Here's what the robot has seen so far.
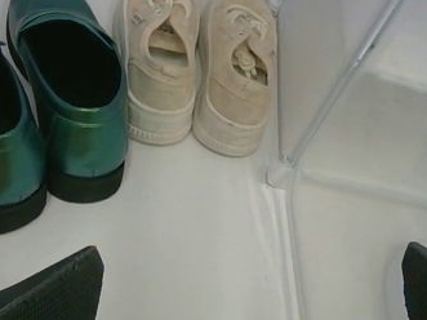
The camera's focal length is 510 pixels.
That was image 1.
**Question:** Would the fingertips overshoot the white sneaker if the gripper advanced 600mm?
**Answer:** Yep

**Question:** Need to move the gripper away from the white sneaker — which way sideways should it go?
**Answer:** right

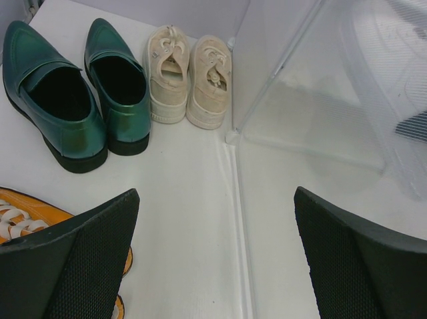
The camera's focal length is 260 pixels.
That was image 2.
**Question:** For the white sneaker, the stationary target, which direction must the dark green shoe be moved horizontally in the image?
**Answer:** right

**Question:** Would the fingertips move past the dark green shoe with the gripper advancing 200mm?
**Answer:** Nope

